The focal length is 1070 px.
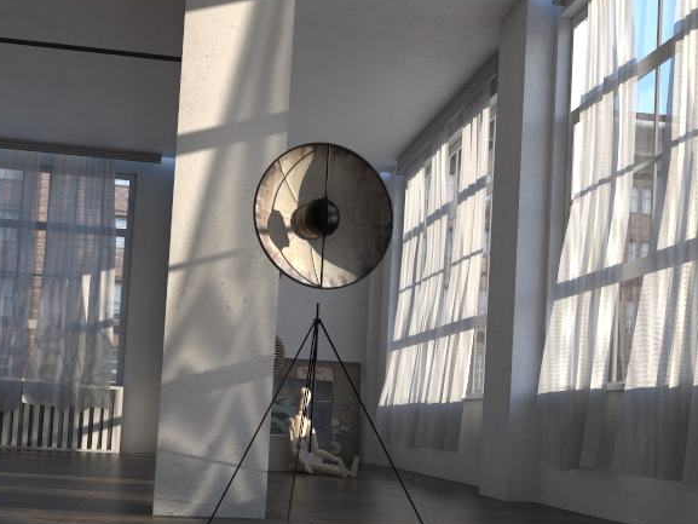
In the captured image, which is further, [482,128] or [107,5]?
[482,128]

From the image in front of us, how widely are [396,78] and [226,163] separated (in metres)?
5.25

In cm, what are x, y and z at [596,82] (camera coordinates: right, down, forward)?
(174, -125, 760)

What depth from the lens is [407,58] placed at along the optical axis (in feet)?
33.6

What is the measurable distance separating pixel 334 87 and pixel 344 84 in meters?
0.17

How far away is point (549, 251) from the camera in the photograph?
324 inches

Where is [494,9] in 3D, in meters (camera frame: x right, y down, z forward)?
(1.19, -2.06, 8.95)

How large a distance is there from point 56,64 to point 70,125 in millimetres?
2314

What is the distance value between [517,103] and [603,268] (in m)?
2.03

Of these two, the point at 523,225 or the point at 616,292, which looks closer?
the point at 616,292

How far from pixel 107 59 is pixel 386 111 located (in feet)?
9.96

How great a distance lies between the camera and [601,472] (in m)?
6.84

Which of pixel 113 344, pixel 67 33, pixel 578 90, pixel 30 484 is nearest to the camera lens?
pixel 30 484

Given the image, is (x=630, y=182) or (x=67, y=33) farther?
(x=67, y=33)

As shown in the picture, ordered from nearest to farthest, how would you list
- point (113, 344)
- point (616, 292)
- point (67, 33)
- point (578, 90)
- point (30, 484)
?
point (616, 292) < point (30, 484) < point (578, 90) < point (67, 33) < point (113, 344)

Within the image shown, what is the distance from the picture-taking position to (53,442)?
13.7 m

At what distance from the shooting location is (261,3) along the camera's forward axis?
237 inches

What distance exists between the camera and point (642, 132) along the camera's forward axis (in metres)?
7.02

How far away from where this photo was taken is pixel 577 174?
8.11 meters

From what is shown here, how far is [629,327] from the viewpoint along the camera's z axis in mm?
6918

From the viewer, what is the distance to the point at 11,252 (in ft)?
46.4

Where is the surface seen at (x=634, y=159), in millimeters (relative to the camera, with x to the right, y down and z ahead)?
(1885, -676, 7106)

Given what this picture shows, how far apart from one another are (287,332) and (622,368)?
27.0 feet
